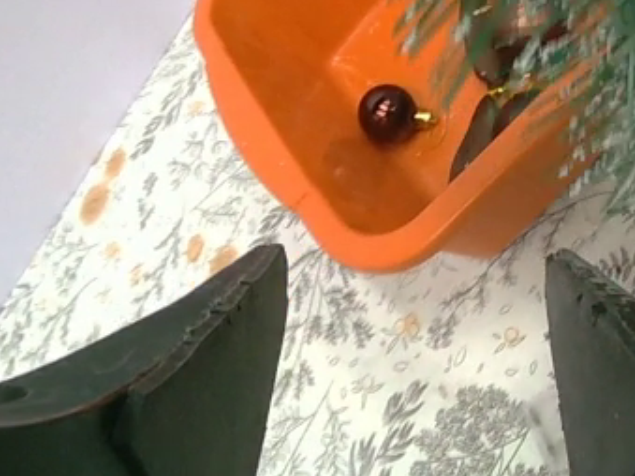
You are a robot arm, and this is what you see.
From the lens, the surface at column 527, row 338 is about 372 millimetres away.
Of the surface at column 47, row 85 and the surface at column 289, row 330, the more distant from the viewpoint is the surface at column 47, row 85.
The distance from the camera to the surface at column 531, row 394 comes out to 362 millimetres.
